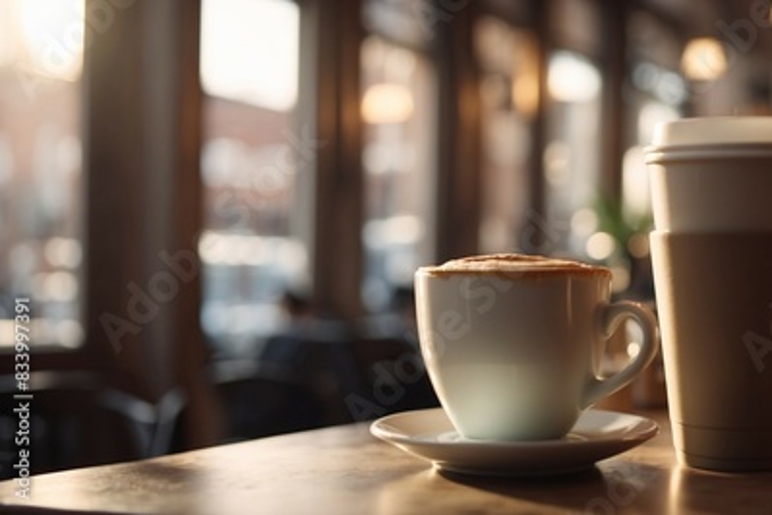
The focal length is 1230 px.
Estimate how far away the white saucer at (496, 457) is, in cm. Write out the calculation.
Endpoints: (369, 428), (657, 432)
Real span ≈ 23.4 cm
Span in the image = √((657 − 369)² + (432 − 428)²) = 288 px
Distance from the camera = focal length × real span / span in the image = 1230 × 23.4 / 288 = 99.9 cm
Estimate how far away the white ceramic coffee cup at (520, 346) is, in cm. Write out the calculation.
Endpoints: (418, 340), (657, 340)
Real span ≈ 20.1 cm
Span in the image = 657 − 418 = 239 px
Distance from the camera = focal length × real span / span in the image = 1230 × 20.1 / 239 = 103.4 cm
